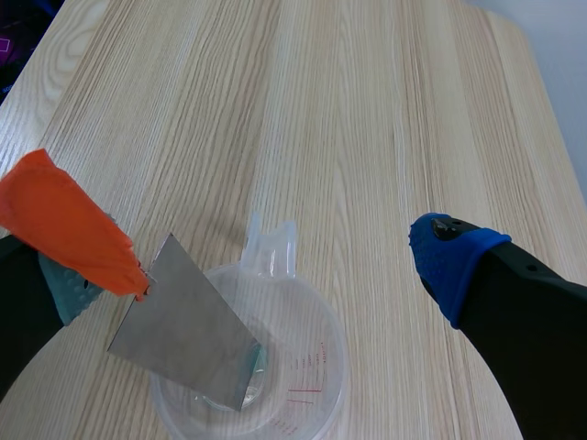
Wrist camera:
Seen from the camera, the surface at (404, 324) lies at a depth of 12 in.
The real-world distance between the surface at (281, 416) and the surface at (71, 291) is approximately 8 in.
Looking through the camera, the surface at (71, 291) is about 4 in away.
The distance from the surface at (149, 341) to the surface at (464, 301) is 4 in.
